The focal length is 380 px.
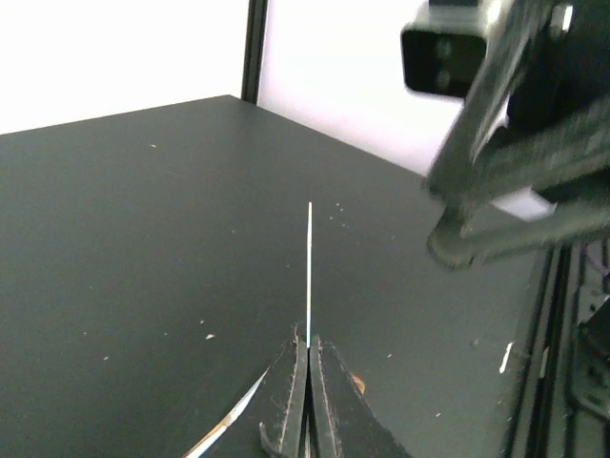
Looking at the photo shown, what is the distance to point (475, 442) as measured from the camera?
0.282 metres

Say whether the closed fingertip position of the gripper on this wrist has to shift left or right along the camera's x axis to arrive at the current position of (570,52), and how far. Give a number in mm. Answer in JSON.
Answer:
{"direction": "right", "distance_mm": 82}

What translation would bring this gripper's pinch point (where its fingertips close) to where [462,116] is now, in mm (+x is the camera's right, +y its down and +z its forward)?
(49, -69, 21)

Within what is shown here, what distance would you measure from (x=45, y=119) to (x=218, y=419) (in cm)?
57.2

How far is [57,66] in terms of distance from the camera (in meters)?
0.567

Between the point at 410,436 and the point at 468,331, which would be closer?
the point at 410,436

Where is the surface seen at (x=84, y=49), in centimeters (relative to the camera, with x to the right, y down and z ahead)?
(-35.1, -28.9, 58.4)

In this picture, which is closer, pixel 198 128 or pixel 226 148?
pixel 226 148

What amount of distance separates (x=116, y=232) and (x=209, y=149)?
24.9cm

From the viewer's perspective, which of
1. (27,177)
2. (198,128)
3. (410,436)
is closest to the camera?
(410,436)

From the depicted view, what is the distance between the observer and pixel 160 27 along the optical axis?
66.5cm

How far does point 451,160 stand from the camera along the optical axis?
4.46 inches

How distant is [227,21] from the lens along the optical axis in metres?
0.772

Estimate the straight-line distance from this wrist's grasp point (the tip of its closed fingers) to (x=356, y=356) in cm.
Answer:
24.8

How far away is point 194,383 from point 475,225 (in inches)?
17.86

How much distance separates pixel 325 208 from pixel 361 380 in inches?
10.34

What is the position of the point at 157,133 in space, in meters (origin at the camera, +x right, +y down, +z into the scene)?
(-0.249, -0.165, 0.624)

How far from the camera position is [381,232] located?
49.7cm

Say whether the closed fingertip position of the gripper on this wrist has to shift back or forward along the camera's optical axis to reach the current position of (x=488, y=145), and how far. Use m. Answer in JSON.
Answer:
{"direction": "forward", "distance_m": 0.071}

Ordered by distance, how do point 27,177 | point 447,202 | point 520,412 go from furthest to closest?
1. point 27,177
2. point 520,412
3. point 447,202

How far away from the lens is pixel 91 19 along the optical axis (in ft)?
1.880

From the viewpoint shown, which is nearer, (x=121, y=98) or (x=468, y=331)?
(x=468, y=331)

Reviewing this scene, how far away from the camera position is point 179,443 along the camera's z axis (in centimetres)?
24.6

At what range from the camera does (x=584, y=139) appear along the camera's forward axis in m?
0.099

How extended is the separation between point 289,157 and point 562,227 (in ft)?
1.714

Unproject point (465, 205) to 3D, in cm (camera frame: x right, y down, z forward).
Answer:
(4.7, -0.8, 10.9)

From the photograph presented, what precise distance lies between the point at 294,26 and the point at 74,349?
72.5cm
